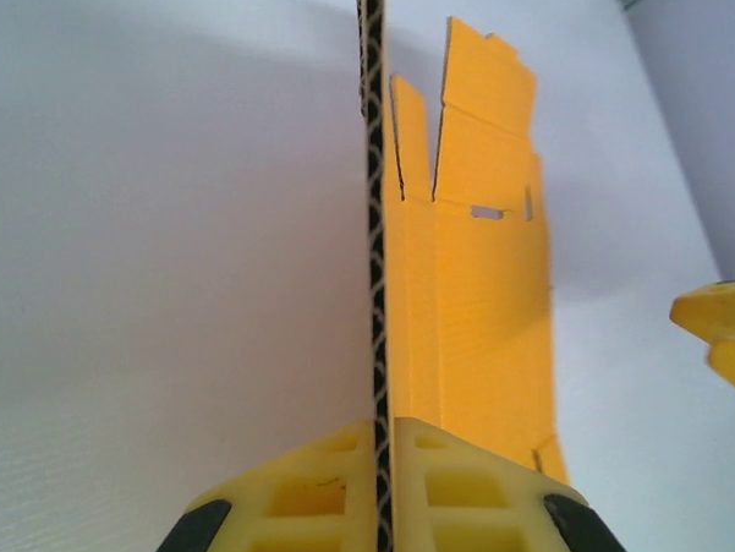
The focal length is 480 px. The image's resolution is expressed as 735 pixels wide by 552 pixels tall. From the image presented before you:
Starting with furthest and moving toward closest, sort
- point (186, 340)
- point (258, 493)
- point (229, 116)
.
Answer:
point (229, 116) → point (186, 340) → point (258, 493)

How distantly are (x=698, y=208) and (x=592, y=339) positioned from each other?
0.39 metres

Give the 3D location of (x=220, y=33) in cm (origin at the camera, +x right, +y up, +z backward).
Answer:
(-7.6, 12.5, -24.4)

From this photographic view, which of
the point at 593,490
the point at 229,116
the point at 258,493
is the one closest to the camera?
the point at 258,493

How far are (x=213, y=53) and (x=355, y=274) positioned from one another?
0.13 metres

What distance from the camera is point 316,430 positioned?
227 mm

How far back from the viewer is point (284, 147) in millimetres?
253

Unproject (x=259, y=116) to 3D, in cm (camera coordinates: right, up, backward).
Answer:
(-5.6, 8.3, -24.8)

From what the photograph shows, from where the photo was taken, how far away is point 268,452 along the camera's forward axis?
0.21 meters

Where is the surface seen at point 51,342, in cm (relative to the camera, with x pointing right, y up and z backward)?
(-11.2, -2.3, -16.9)

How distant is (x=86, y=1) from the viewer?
0.20 m

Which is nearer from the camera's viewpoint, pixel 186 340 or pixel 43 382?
pixel 43 382

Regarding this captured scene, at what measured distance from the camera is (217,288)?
21.2cm

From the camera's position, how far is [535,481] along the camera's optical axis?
2.74 inches

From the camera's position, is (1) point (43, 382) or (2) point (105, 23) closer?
(1) point (43, 382)

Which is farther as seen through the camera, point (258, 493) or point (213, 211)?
point (213, 211)

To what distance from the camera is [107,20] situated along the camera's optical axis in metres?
0.21

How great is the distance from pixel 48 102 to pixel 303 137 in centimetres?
11.9

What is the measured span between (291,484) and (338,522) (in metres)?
0.01

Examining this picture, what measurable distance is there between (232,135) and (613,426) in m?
0.37

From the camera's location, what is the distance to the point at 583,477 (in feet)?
1.15

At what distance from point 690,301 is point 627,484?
0.25 m

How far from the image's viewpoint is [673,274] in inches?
21.77
